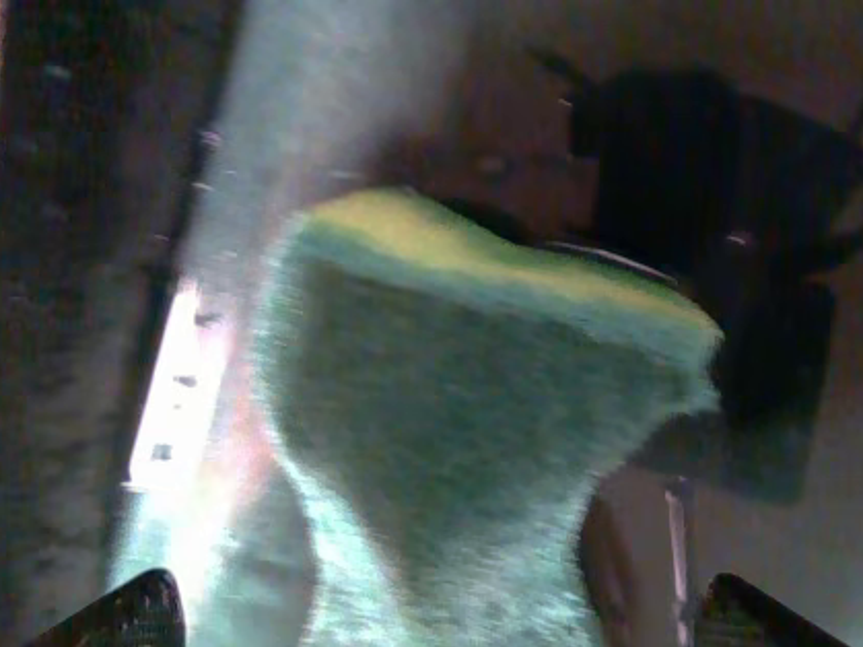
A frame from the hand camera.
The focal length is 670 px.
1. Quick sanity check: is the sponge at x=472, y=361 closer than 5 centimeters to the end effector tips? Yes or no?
Yes.
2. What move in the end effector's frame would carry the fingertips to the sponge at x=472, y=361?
Right: 0.5 centimeters, then up: 3.5 centimeters, then forward: 0.8 centimeters.
